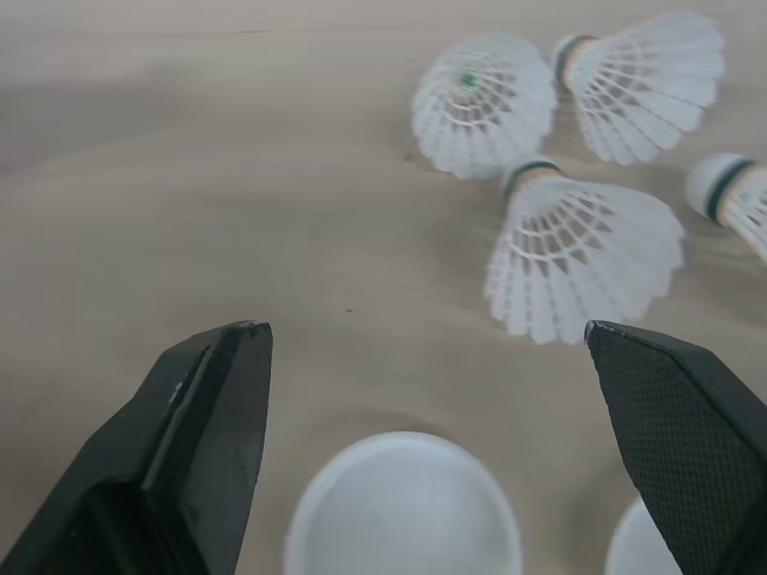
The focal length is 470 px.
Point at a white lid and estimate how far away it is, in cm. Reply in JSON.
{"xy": [403, 503], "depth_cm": 13.8}
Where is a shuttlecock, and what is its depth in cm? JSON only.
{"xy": [642, 83], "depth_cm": 20.8}
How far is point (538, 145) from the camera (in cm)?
21.2
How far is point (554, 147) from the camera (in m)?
0.218
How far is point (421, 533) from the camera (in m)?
0.132
